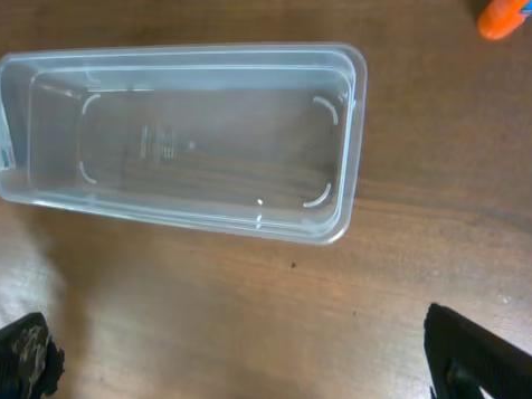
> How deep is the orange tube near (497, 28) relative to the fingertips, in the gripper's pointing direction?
23.2 cm
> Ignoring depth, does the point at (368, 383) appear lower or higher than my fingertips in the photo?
Lower
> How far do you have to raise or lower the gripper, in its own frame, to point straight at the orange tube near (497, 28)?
Up by 7.7 cm
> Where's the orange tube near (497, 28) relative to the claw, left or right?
Right
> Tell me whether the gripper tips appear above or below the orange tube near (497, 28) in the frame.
Below
